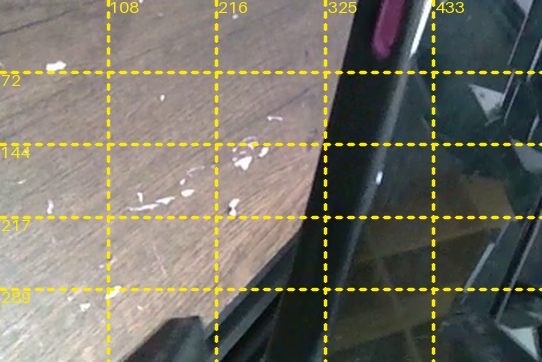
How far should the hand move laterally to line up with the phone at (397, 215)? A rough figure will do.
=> right by 1 centimeter
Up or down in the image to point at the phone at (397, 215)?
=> up
